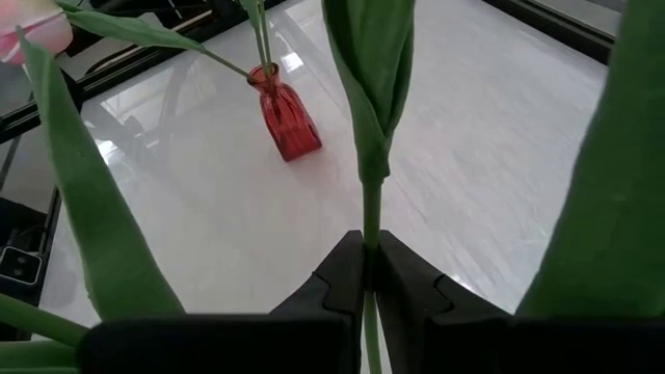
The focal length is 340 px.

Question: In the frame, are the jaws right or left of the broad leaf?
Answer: right

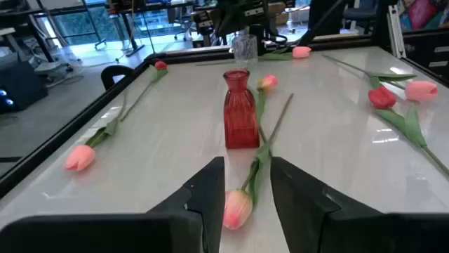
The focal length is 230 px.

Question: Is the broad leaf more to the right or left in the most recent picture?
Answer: right

